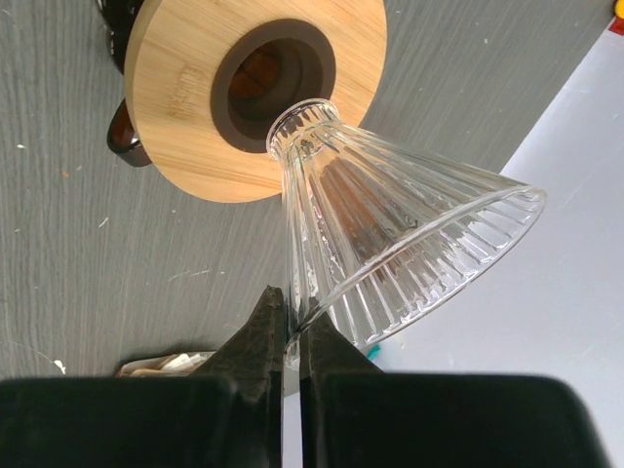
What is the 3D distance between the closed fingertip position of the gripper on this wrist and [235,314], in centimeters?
34.4

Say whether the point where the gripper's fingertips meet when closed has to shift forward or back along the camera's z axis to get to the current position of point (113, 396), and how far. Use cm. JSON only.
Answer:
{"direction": "back", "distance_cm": 11.7}

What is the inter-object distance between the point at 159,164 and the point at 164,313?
0.867ft

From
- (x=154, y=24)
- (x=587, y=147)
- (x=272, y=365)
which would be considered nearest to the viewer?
(x=272, y=365)

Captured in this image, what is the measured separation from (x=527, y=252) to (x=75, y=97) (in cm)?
59.6

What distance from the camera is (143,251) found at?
1.090ft

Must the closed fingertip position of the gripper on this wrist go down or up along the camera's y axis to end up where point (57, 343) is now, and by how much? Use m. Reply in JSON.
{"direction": "down", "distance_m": 0.073}

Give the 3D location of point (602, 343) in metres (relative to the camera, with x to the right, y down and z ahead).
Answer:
(0.380, 0.144, 0.554)

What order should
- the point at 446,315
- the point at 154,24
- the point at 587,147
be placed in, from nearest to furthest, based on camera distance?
the point at 154,24 < the point at 587,147 < the point at 446,315

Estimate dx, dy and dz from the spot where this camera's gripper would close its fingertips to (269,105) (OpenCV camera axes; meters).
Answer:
(-0.014, -0.081, 0.053)

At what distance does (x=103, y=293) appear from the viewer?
0.34 m

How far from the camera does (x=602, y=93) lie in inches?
20.76

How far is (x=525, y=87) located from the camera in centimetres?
48.7

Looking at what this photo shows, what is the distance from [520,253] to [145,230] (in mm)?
529

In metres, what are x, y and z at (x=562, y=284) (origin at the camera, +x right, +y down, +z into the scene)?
(0.344, 0.069, 0.585)

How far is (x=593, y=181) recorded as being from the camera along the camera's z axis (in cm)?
54.3

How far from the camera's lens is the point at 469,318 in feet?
2.28

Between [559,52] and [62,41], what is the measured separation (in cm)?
49.3

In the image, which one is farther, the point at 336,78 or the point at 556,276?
the point at 556,276

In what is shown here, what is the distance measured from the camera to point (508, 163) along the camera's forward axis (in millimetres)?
604

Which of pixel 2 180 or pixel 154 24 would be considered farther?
pixel 2 180

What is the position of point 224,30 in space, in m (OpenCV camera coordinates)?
(-0.031, -0.073, 0.151)

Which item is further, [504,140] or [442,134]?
[504,140]

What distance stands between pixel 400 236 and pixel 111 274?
0.29 metres

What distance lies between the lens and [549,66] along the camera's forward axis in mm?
484

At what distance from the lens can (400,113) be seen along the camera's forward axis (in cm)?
39.4

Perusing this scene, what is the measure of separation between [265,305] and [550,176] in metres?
0.58
